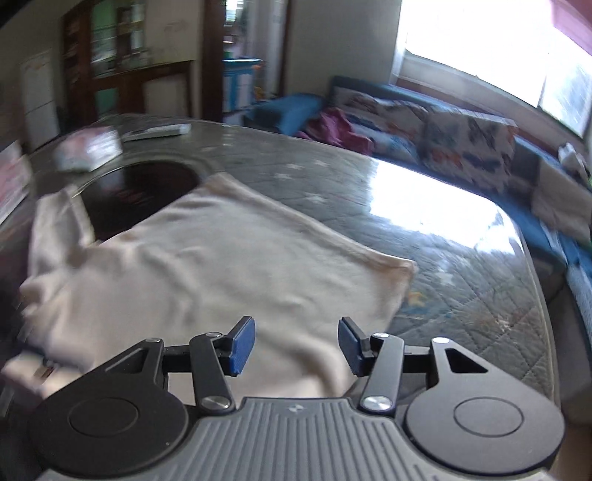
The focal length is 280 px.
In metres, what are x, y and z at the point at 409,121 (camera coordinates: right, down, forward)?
(0.683, -0.815, 1.410)

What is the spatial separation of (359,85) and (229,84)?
5.782 ft

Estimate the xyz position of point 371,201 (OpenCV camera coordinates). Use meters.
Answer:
(0.106, -0.078, 0.368)

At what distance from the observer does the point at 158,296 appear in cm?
21.2

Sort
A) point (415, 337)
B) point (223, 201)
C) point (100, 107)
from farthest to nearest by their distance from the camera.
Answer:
point (100, 107), point (223, 201), point (415, 337)

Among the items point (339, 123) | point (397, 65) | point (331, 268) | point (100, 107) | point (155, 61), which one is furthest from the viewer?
point (100, 107)

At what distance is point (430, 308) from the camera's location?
23.7 cm

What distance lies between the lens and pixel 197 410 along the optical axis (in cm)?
5.2

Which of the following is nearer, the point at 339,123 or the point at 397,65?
the point at 339,123

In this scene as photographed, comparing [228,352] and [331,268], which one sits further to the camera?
[331,268]

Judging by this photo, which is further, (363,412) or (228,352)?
(228,352)

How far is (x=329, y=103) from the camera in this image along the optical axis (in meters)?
1.565

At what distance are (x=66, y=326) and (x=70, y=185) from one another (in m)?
0.335

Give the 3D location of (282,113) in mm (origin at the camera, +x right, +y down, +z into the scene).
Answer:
(-61, -680, 1173)

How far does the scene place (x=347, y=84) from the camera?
1.526m

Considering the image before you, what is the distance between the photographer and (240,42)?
2.845 meters

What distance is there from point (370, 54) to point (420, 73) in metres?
0.666

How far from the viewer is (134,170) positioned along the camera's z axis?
1.300ft

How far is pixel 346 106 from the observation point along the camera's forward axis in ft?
4.915

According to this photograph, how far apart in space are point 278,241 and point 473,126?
1637mm

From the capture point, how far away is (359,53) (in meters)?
1.443

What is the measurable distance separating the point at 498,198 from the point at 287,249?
5.208 ft

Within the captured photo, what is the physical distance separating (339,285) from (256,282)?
0.072 meters
